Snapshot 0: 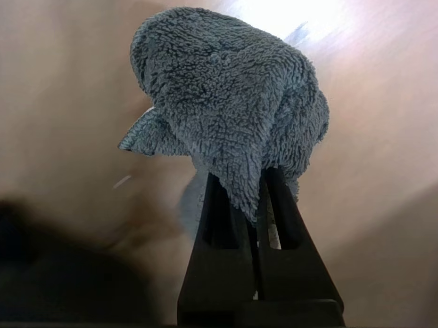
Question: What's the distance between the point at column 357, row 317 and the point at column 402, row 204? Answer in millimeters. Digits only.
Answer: 298

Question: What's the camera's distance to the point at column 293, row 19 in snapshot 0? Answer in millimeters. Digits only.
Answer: 399

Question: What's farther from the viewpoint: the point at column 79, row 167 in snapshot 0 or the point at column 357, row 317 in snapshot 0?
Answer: point at column 357, row 317 in snapshot 0

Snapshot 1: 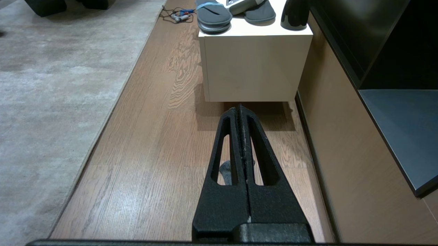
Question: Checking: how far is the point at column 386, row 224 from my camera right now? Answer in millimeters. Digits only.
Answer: 463

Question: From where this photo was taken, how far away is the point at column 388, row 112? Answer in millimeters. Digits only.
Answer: 503

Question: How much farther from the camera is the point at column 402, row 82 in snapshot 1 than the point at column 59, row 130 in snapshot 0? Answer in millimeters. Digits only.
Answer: 99

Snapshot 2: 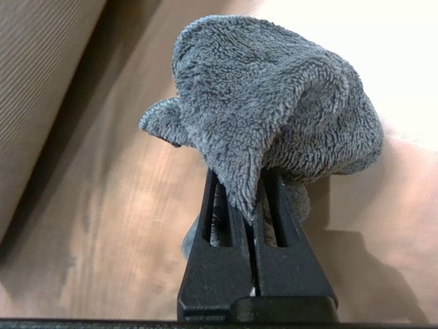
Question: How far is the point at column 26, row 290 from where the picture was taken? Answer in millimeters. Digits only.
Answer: 383

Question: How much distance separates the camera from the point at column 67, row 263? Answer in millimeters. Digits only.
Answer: 329

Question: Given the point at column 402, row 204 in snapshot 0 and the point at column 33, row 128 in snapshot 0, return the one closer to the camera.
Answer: point at column 33, row 128 in snapshot 0

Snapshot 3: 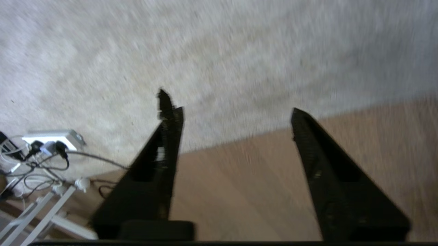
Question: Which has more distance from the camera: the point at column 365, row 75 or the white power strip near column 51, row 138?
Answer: white power strip near column 51, row 138

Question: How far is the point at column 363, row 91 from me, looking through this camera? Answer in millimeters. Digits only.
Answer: 318

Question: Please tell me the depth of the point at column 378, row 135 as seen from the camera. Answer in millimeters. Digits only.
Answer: 372

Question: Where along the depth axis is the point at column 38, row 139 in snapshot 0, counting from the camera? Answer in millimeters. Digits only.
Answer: 456

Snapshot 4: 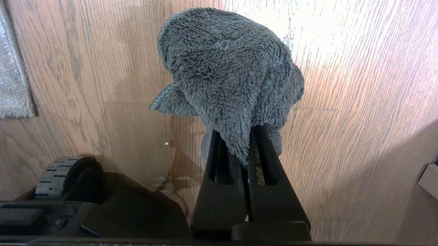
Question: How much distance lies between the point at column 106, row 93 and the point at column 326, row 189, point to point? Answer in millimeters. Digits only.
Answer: 566

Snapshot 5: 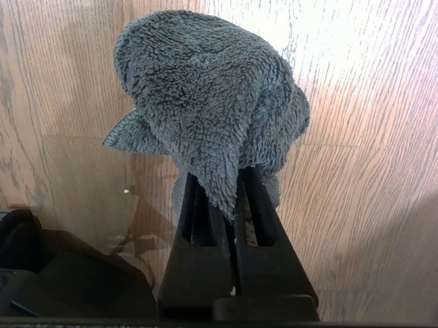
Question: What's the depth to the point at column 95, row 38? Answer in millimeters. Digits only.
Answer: 395

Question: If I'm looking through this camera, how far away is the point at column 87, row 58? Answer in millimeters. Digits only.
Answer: 405

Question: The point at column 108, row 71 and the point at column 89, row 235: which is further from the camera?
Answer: point at column 89, row 235

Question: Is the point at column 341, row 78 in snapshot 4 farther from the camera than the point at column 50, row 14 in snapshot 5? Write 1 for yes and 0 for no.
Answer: 1

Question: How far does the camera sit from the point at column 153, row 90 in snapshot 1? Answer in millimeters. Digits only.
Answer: 1180

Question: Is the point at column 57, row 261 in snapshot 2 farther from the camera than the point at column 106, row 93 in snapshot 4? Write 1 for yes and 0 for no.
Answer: 0

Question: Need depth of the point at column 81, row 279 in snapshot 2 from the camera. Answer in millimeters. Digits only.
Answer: 317

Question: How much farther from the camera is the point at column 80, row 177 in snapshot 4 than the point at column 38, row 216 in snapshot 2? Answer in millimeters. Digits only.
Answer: 104

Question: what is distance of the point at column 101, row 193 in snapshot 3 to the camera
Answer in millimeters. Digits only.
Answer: 859

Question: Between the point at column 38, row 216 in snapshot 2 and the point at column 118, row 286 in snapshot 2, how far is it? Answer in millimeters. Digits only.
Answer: 151

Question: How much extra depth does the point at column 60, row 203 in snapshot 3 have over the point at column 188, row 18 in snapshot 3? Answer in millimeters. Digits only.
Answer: 457

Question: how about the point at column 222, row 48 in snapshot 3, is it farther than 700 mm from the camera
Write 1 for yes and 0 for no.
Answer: 0

